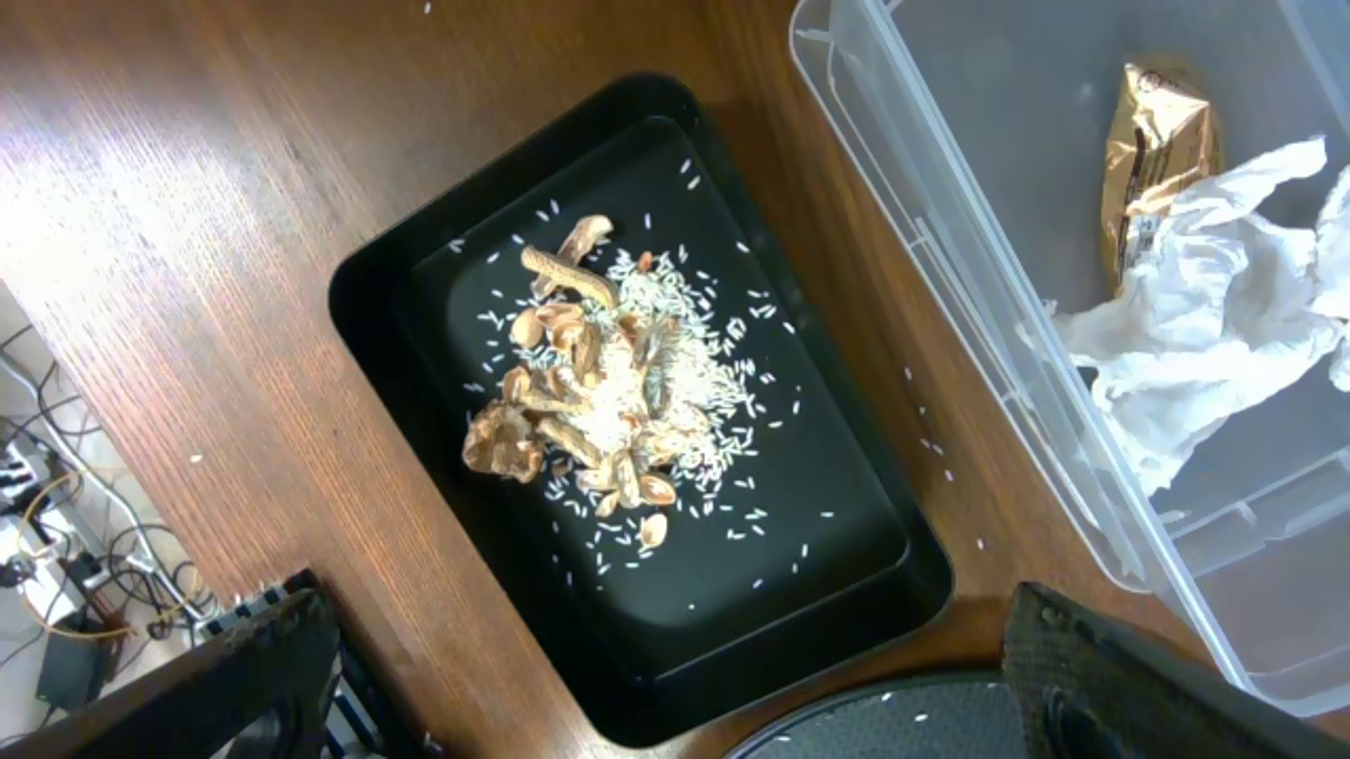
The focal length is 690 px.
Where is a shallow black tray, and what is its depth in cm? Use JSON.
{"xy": [671, 641], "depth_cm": 36.4}
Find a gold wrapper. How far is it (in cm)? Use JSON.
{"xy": [1165, 154], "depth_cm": 27.1}
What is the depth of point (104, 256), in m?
0.354
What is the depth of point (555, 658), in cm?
33.5
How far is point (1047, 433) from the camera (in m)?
0.321
